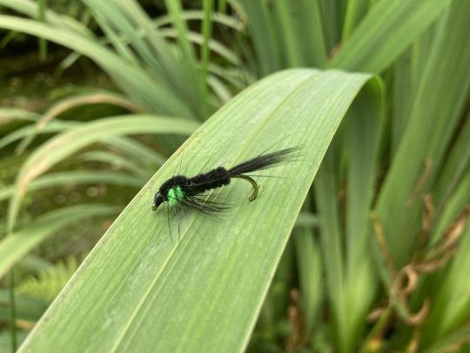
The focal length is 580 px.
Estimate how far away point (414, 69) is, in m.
0.170
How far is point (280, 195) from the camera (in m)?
0.107
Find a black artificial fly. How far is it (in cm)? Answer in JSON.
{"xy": [217, 180], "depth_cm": 11.4}
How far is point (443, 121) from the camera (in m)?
0.153
